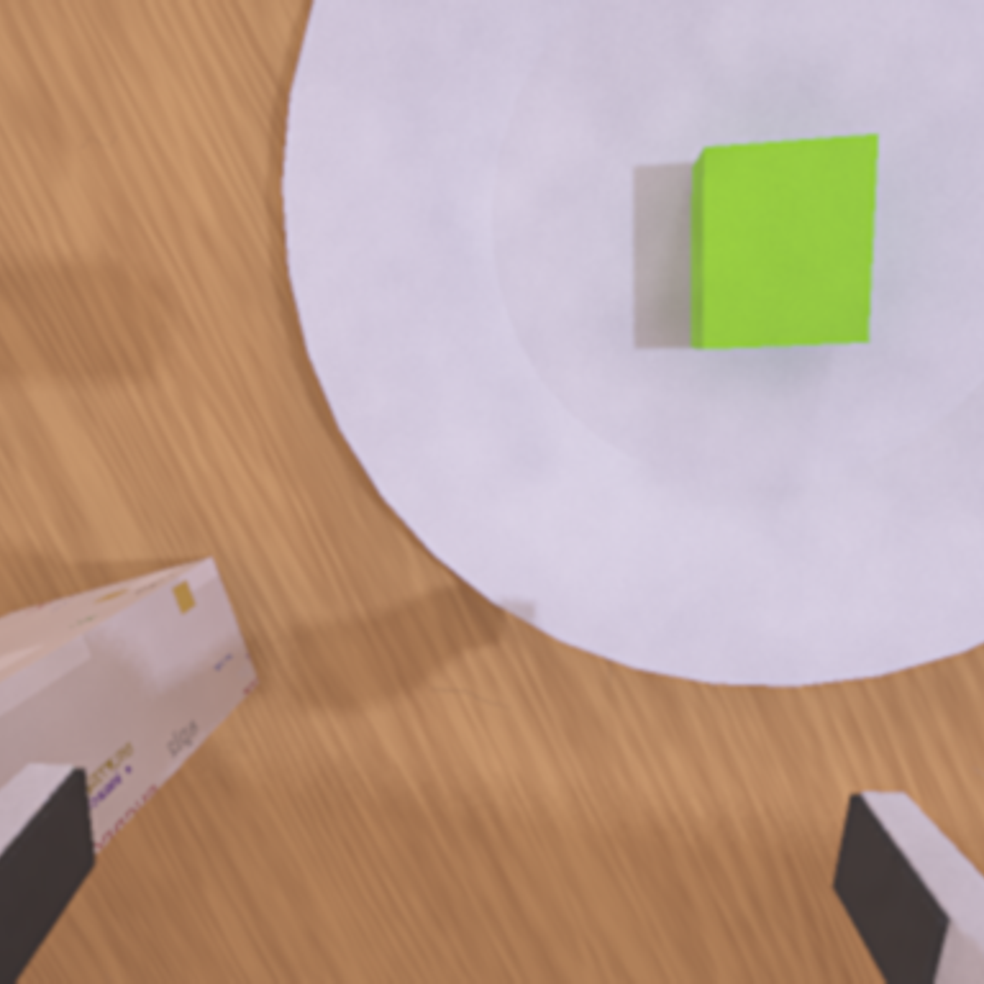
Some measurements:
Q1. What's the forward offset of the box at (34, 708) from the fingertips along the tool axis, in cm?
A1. Roughly 4.0 cm

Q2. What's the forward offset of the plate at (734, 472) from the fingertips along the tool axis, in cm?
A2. Roughly 9.6 cm

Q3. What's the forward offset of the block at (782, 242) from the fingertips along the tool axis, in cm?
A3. Roughly 7.8 cm

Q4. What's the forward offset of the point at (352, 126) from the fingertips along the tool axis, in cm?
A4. Roughly 10.4 cm

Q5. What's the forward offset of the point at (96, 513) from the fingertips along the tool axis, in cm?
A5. Roughly 12.1 cm

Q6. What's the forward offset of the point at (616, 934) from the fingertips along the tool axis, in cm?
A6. Roughly 9.4 cm

